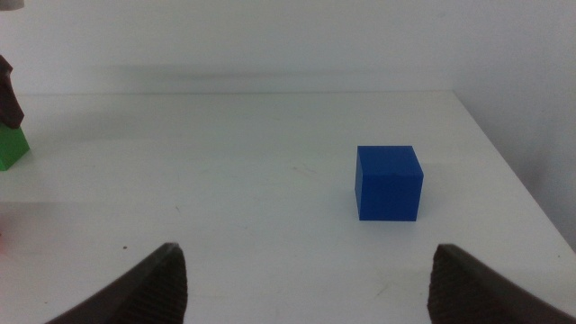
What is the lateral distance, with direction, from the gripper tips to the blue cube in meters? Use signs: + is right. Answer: 0.079
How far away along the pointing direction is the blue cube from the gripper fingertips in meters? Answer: 0.226
